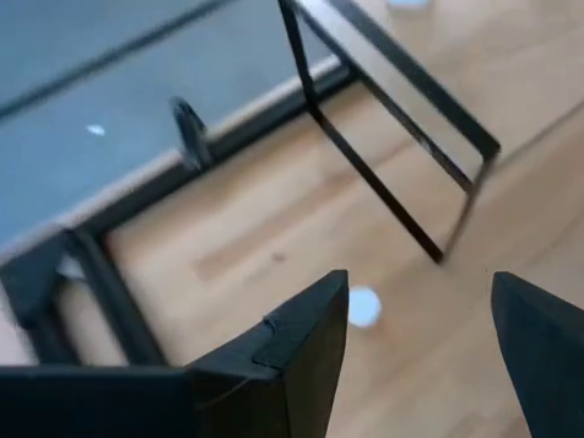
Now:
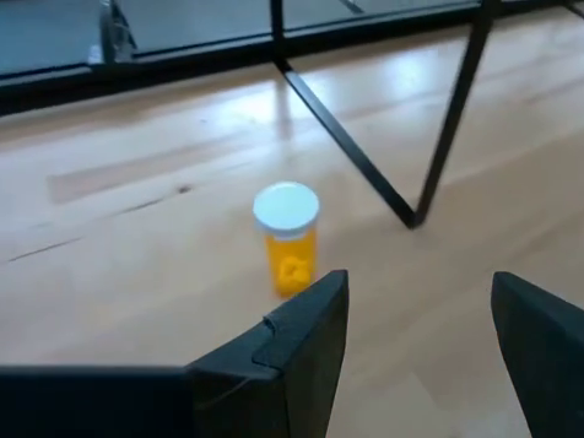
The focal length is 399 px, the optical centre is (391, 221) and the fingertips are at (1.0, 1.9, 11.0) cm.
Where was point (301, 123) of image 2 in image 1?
[344, 177]
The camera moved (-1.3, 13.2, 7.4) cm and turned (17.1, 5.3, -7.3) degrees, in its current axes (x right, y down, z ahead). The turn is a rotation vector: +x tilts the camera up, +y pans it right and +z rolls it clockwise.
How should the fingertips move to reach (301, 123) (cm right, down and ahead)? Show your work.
Same point in image 1: (344, 177)
Lens distortion: small
Corrected for the turn = (344, 177) rotated by (-17.1, -5.3, 7.3) degrees = (304, 289)
Disparity in y = 289 - 123 = 166 px
Pixels from centre = 289 - 221 = 68 px
Depth = (focal length * move down - pixels from centre * move ahead) / disparity = (399 * 13.2 - 68 * 7.4) / 166 = (5266.8 - 503.2) / 166 = 4763.6 / 166 = 28.7 cm
Right of the camera = (x - centre x) * depth / focal length = (301 - 391) * 28.7 / 399 = -6.5 cm
Down from the camera = (y - centre y) * depth / focal length = (123 - 221) * 28.7 / 399 = -7.0 cm
Offset = (right, down, depth) - fingertips = (-6.5, -7.0, 28.7) - (1.0, 1.9, 11.0) = (-7.5, -8.9, 17.7) cm
Would the fingertips close on that exact spot? no
